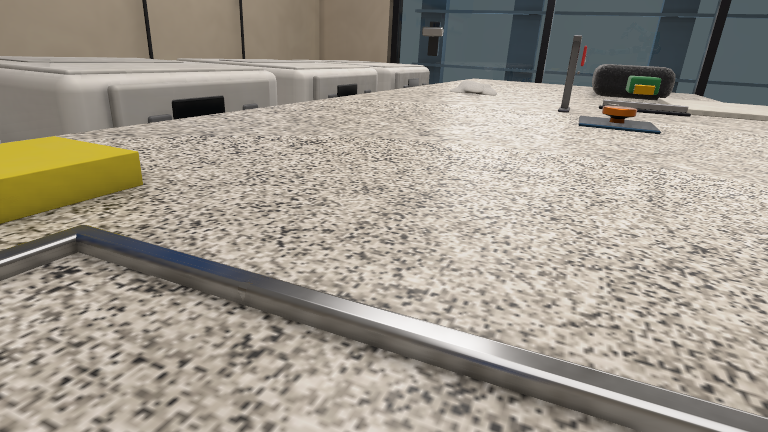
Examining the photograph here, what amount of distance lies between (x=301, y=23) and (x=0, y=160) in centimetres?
426.5

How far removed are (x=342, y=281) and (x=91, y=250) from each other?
172 millimetres

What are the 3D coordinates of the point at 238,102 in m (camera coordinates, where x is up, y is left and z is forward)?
(0.347, 0.444, 1.342)

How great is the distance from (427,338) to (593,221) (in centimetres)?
27.4

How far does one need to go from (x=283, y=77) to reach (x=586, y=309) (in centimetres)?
161.4

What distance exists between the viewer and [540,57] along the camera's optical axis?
3770 millimetres

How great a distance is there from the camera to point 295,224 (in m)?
0.37

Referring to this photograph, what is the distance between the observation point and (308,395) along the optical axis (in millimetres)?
188

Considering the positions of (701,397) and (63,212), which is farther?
(63,212)

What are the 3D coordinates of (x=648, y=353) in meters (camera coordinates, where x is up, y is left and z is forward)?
(-0.071, -0.137, 0.228)

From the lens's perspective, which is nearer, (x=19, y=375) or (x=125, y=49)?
(x=19, y=375)

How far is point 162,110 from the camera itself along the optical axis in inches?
43.36

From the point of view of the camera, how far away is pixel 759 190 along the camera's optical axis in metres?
0.55

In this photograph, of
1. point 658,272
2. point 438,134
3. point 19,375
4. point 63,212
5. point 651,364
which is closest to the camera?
point 19,375

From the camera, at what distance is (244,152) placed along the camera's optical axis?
608 millimetres

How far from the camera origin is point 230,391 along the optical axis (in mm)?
188

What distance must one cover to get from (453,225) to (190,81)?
105.0 centimetres

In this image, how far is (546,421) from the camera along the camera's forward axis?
182 millimetres

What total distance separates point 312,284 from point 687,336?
218 millimetres

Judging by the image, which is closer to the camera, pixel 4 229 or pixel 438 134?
pixel 4 229

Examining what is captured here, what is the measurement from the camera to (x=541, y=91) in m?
2.13

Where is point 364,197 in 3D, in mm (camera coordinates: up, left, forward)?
(19, 20, 447)

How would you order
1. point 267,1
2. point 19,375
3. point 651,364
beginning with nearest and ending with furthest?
point 19,375 → point 651,364 → point 267,1
